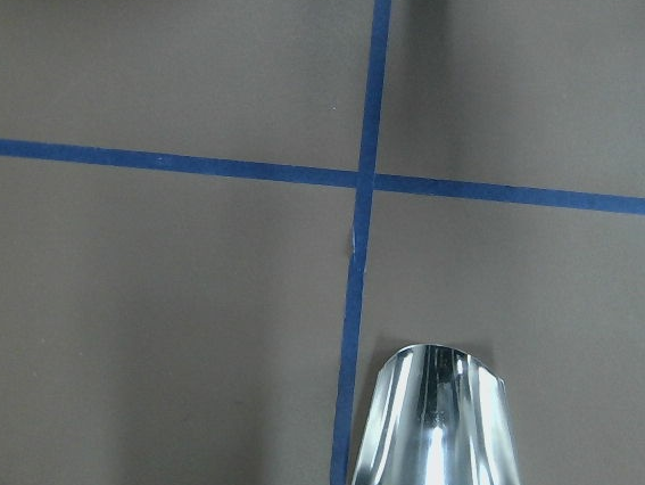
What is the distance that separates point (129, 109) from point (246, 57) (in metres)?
0.08

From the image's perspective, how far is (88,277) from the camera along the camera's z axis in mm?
315

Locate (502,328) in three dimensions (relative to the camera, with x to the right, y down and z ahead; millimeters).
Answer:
(108, 52, 313)

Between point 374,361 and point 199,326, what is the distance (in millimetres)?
106

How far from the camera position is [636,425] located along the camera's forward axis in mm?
311

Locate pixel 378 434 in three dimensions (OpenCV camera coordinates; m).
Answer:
(0.032, 0.110, 0.301)

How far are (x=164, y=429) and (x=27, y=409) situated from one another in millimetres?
81

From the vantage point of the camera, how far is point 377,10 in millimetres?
318

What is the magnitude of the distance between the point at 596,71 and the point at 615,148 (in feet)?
0.16

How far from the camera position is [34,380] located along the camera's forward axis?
0.31m

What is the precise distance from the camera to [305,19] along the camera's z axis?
1.043 feet

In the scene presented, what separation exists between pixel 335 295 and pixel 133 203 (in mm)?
131

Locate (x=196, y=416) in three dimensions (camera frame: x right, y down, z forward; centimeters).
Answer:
(-7.4, 10.2, 31.2)

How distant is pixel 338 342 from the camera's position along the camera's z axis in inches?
12.32

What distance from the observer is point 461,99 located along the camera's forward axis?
31.6 cm

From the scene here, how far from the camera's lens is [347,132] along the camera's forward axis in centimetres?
31.6

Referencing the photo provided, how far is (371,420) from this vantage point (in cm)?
30.5

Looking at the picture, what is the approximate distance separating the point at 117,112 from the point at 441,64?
0.20 m
